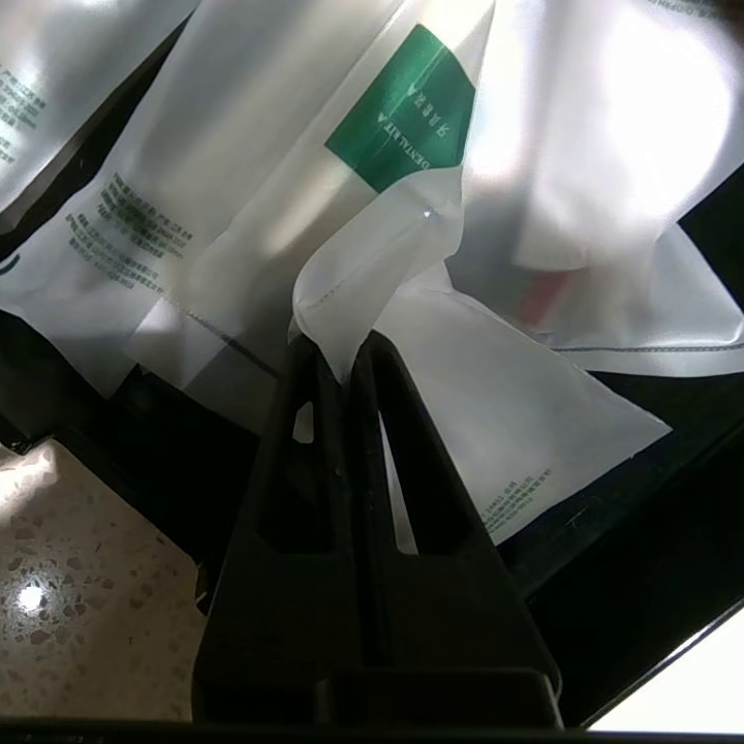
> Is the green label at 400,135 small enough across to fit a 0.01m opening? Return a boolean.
false
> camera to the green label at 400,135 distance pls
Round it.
0.13m
